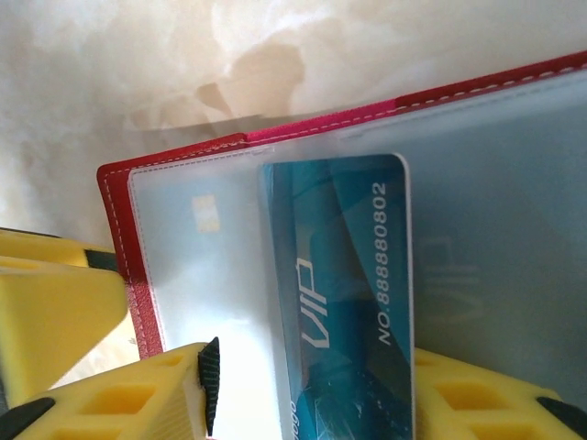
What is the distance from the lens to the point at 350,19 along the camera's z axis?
87mm

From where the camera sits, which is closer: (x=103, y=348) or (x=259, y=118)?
(x=259, y=118)

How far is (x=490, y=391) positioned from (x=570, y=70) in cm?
6.2

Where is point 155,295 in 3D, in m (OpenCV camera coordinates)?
(-0.049, 0.025, 0.127)

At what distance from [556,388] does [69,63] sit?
7.75 inches

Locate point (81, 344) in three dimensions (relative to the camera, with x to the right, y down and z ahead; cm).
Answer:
(-5.9, 3.3, 9.9)

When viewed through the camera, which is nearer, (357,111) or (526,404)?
(526,404)

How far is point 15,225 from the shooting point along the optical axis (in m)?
0.211

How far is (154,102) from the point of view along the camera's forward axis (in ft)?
0.422

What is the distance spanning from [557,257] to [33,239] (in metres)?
0.172

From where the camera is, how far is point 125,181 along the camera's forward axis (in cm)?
12.0

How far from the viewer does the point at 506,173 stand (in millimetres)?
73

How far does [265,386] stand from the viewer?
117mm

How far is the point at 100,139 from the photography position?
0.150 m

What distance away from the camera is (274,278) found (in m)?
0.104

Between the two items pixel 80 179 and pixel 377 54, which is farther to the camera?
pixel 80 179

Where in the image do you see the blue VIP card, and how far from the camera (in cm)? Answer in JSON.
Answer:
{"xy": [339, 275], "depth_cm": 6.5}

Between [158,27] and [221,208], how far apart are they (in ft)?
0.220
